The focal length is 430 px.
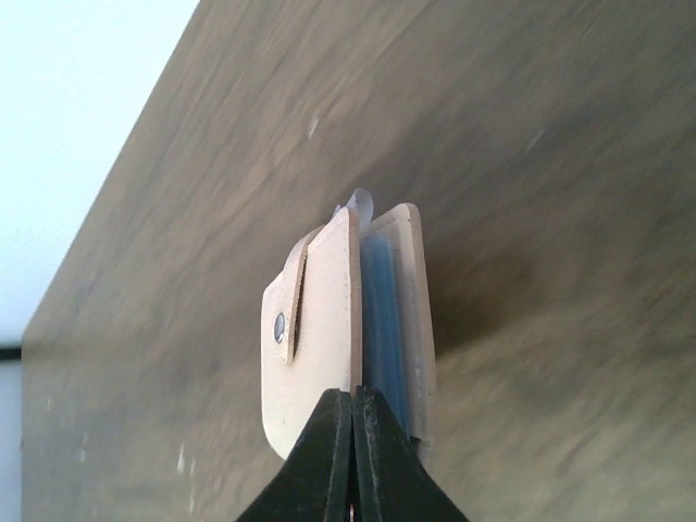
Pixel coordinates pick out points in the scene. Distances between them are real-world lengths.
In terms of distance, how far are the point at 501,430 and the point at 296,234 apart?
0.395 feet

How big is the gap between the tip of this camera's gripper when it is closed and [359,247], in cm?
3.9

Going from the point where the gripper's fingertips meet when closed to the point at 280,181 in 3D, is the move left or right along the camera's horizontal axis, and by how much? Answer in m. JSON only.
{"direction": "left", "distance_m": 0.035}

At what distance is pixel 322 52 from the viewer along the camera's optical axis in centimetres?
19.4

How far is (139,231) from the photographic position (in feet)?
1.163

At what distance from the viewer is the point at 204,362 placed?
258 millimetres

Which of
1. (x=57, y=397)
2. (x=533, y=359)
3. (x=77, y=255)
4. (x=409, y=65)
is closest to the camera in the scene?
(x=533, y=359)

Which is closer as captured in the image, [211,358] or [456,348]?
[456,348]

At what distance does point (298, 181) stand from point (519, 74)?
0.352 ft

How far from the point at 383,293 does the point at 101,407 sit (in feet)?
1.336

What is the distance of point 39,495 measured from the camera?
0.578 metres

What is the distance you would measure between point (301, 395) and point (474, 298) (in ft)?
0.198

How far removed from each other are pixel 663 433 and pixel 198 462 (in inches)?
9.61

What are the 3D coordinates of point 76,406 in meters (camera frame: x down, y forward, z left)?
(0.162, 0.469, 0.301)

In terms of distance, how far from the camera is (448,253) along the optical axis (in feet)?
0.462

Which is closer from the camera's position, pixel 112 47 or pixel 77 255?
pixel 112 47

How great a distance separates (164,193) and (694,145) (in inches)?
12.31

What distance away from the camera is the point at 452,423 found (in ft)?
0.447

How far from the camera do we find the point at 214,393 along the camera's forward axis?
24.8cm

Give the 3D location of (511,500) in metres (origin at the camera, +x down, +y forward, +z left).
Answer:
(0.069, 0.121, -0.048)

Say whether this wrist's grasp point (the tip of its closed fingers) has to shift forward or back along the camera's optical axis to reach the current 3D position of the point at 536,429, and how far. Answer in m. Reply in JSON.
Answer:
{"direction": "forward", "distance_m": 0.022}

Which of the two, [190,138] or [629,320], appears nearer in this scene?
[629,320]

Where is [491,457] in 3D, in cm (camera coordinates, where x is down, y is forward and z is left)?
(5.9, 12.7, -4.4)

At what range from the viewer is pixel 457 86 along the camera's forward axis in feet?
0.466

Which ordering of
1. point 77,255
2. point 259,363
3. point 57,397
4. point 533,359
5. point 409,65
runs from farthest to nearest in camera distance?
point 57,397
point 77,255
point 259,363
point 409,65
point 533,359

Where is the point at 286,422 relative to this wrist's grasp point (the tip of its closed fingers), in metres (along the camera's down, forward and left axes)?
(0.016, 0.036, 0.020)

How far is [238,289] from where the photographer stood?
0.769 feet
